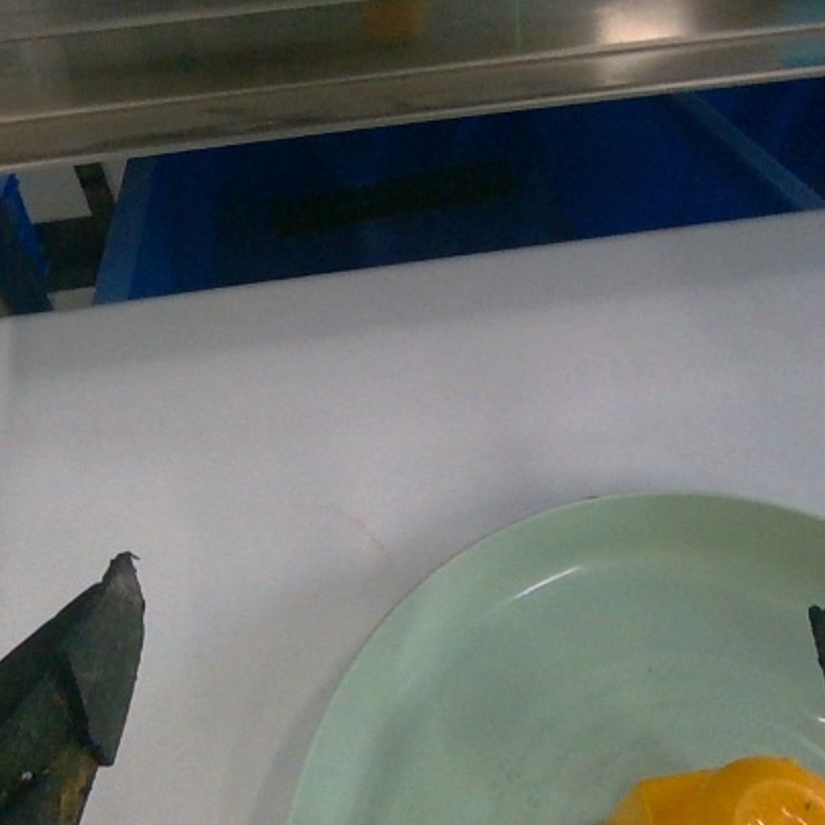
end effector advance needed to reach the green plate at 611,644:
7.1 centimeters
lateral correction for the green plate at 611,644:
right
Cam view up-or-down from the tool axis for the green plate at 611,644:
down
